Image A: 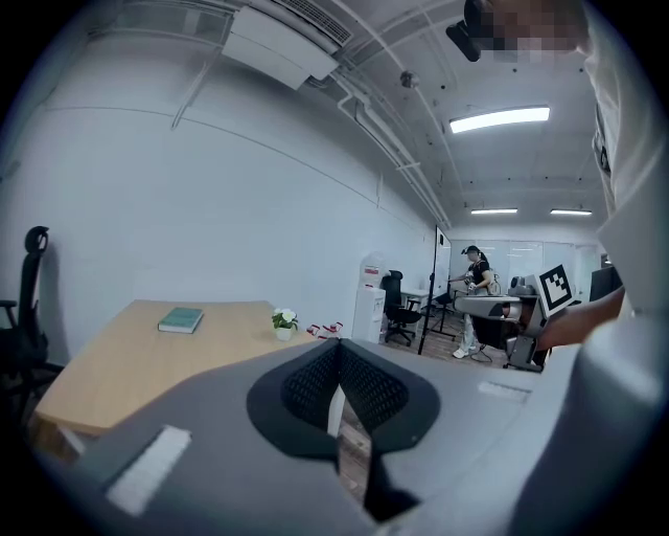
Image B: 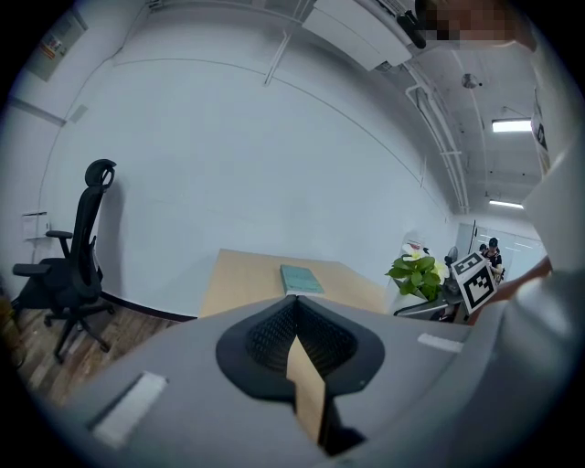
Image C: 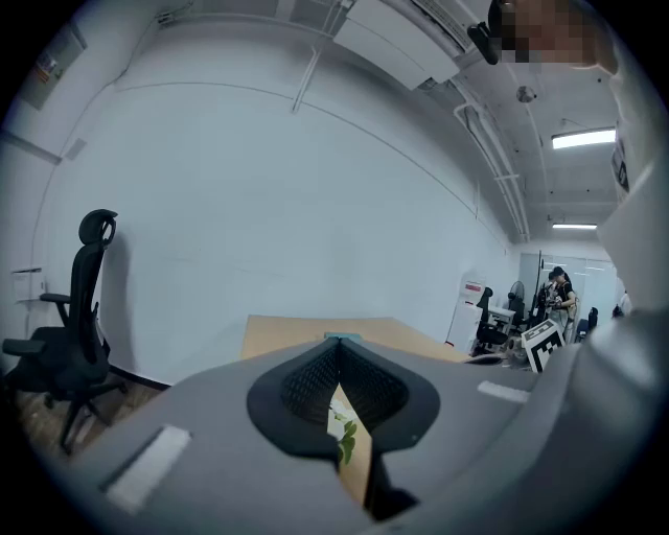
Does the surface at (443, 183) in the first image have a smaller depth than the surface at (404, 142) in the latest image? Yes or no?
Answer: no
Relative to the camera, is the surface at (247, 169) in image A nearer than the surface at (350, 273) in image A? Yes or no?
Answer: yes
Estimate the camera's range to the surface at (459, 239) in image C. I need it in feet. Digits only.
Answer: 5.1
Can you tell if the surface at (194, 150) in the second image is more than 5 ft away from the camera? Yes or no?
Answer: no
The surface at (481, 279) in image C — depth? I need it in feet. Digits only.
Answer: 4.9
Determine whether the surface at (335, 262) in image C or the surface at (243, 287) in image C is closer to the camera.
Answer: surface at (243, 287) in image C
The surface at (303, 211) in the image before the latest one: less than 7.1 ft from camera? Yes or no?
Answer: yes
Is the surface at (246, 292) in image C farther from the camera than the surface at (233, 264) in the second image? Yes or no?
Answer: yes
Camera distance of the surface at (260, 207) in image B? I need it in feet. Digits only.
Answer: 3.0
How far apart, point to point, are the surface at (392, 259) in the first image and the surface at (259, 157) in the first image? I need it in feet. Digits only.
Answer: 8.0
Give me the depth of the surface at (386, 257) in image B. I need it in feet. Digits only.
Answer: 5.2
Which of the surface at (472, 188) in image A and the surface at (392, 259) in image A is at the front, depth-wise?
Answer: surface at (392, 259) in image A
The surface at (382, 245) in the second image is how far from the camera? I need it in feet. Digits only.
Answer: 4.9
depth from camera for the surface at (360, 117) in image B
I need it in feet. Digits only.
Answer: 3.5
